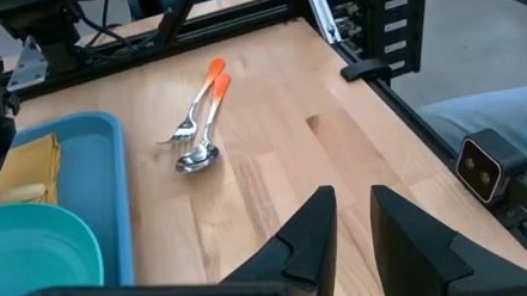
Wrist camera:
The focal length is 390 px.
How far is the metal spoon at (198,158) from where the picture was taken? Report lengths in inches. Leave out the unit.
15.4
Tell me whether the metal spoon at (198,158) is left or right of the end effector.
left
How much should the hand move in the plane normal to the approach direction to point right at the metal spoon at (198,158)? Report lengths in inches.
5.0 left / 4.1 down
